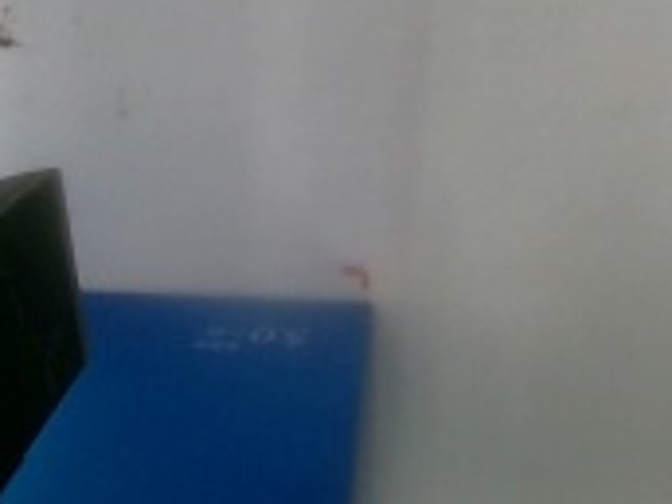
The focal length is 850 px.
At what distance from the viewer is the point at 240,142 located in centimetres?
27.8

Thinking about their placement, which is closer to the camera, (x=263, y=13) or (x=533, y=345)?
(x=263, y=13)

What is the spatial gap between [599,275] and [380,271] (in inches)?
2.94

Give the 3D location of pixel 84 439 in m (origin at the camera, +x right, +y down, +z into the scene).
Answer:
(-0.062, 0.046, 0.222)

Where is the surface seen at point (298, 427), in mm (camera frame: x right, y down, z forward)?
(-9, 45, 226)

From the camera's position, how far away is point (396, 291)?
0.293 meters

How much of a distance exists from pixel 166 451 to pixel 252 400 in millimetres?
29

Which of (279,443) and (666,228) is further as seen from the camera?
(666,228)

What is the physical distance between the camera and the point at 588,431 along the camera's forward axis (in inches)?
12.10

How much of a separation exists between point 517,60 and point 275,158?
84 mm

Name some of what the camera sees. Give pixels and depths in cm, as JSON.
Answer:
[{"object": "box", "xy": [166, 466], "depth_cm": 21.2}]

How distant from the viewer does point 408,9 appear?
258 mm

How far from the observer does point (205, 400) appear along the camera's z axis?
238 millimetres

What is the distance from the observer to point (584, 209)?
27.7 cm

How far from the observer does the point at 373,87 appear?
0.879 feet

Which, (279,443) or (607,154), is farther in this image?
(607,154)

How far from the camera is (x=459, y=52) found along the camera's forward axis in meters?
0.261

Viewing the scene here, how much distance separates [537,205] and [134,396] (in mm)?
138
